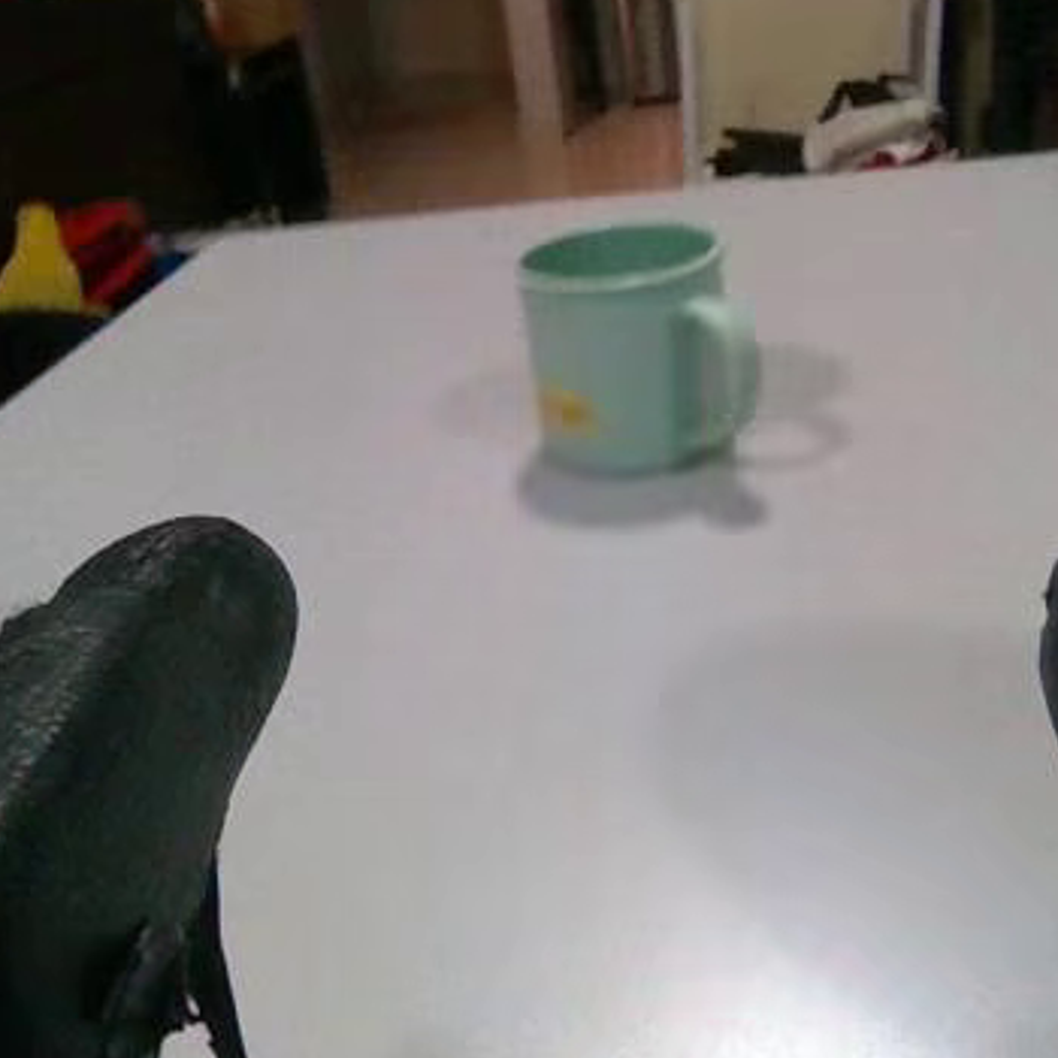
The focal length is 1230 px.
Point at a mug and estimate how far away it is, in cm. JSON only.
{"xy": [630, 346], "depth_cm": 42.3}
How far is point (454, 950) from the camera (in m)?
0.286
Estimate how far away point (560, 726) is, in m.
0.352
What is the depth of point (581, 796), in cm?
32.6
